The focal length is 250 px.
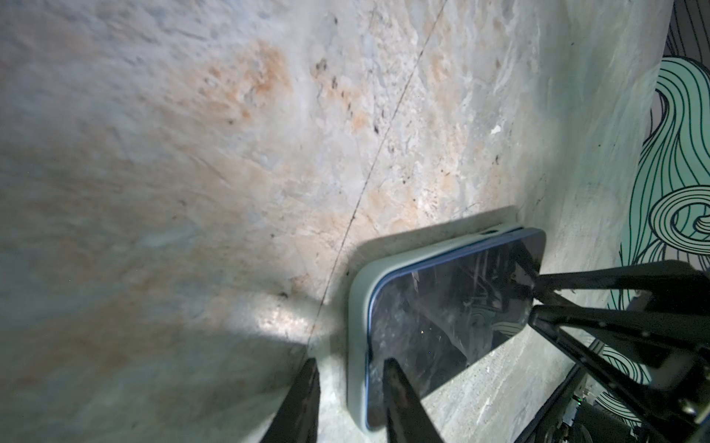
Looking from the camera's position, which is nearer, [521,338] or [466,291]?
[466,291]

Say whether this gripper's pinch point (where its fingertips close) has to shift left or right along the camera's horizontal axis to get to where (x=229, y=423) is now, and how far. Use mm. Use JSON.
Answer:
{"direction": "left", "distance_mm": 38}

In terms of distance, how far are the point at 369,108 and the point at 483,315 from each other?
4.72 inches

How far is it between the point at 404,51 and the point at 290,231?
3.16 inches

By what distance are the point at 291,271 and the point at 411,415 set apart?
52 millimetres

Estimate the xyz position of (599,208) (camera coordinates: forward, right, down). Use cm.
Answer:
(33.2, 33.4, -2.4)

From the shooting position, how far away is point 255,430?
0.285ft

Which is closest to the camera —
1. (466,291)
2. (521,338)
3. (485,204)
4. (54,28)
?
(54,28)

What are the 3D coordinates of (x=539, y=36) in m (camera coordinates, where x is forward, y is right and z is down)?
(0.162, 0.124, -0.117)

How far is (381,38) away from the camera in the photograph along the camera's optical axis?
0.092m

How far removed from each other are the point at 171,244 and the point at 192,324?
2.2 cm

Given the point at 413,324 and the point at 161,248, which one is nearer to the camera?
the point at 161,248

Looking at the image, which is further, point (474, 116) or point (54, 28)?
point (474, 116)

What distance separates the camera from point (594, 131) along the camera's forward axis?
26.5 cm

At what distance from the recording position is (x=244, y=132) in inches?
2.77

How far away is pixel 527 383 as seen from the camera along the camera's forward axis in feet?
0.873

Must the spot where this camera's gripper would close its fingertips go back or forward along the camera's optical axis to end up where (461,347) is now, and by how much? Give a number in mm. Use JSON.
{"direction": "forward", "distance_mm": 37}

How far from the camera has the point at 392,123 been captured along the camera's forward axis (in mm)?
101

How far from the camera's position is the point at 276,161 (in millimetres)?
77

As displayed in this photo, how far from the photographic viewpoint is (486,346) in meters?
0.148

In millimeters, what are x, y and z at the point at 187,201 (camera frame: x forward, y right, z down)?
(65, -42, -7)

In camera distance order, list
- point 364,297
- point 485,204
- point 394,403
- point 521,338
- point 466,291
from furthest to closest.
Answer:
point 521,338 → point 485,204 → point 466,291 → point 364,297 → point 394,403

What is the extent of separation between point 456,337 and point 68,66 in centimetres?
15.8

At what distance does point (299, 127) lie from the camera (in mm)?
79

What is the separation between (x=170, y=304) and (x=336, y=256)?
52mm

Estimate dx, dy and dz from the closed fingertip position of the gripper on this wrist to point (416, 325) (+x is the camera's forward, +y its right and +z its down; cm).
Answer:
(1.3, 3.0, -1.1)

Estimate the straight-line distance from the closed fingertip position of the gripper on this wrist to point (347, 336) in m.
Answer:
0.014
